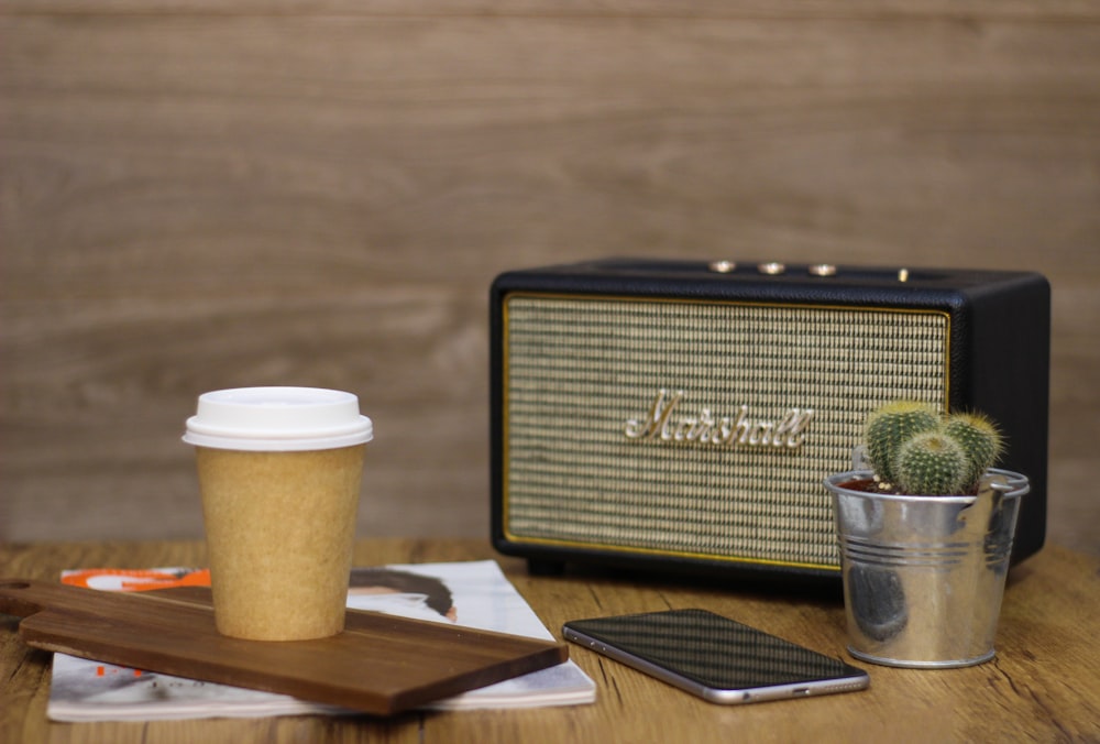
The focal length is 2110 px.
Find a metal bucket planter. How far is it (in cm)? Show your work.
Position in the image: (924, 570)
Edges: (882, 663), (992, 469)
Apparent span = √((992 - 882)² + (663 - 469)²) = 223 px
Actual span ≈ 9.9 cm
Distance = focal length × actual span / apparent span = 2110 × 9.9 / 223 = 93.7 cm
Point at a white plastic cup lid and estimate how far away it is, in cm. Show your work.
Position in the image: (278, 418)
Edges: (188, 420), (369, 418)
Apparent span = √((369 - 188)² + (420 - 418)²) = 181 px
Actual span ≈ 7.6 cm
Distance = focal length × actual span / apparent span = 2110 × 7.6 / 181 = 88.6 cm
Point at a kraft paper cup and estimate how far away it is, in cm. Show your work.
Position in the image: (278, 506)
Edges: (278, 387), (281, 638)
Apparent span = √((281 - 278)² + (638 - 387)²) = 251 px
Actual span ≈ 10.7 cm
Distance = focal length × actual span / apparent span = 2110 × 10.7 / 251 = 89.9 cm
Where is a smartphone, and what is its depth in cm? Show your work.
Position in the image: (716, 656)
Edges: (562, 627), (866, 685)
Apparent span = √((866 - 562)² + (685 - 627)²) = 309 px
Actual span ≈ 13.5 cm
Distance = focal length × actual span / apparent span = 2110 × 13.5 / 309 = 92.2 cm
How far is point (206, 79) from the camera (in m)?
1.438
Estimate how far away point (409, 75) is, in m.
1.447
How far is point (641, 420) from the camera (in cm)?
108.8
